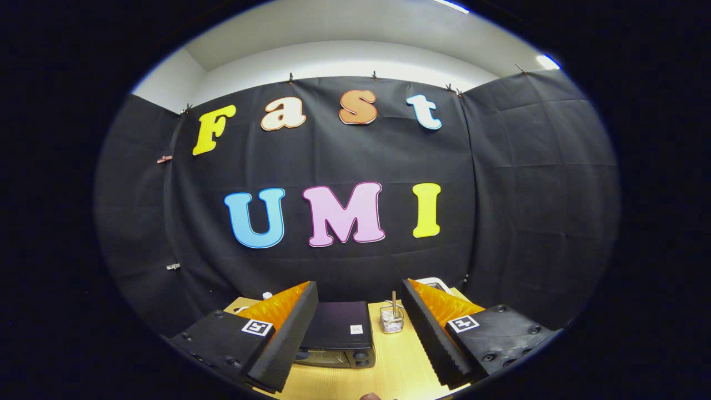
The distance between the lens and the spot at (x=398, y=340) is 430 millimetres.
The depth of the spot at (x=491, y=235) is 850 millimetres.
The spot at (x=325, y=164) lies at roughly 840 millimetres from the camera.
